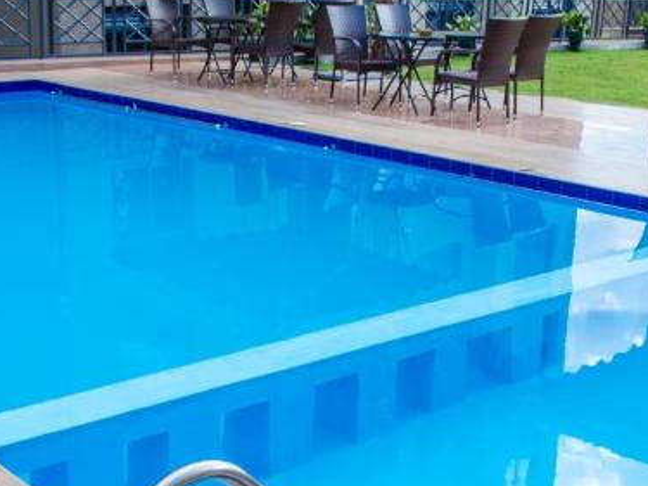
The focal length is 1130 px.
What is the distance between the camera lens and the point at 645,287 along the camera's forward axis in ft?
21.6

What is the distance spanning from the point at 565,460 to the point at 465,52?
13123 millimetres

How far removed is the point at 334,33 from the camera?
39.4 feet

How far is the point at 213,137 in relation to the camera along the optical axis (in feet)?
35.2

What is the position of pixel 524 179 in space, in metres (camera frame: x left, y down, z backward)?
(-1.48, -0.47, -8.40)

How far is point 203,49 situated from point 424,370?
10.9 m

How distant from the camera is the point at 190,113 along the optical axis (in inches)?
444

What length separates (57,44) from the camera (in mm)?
15434

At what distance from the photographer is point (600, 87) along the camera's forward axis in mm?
14354

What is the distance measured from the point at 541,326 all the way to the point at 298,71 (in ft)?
31.4

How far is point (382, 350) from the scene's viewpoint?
5.60m

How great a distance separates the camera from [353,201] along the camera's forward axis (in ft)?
28.0

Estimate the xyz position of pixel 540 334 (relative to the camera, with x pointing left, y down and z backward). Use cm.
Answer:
(-113, 48, -591)

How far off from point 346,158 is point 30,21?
7.22 meters

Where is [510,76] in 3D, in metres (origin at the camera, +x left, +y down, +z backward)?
(-1.77, -1.57, -10.86)

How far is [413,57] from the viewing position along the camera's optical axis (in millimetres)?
12148
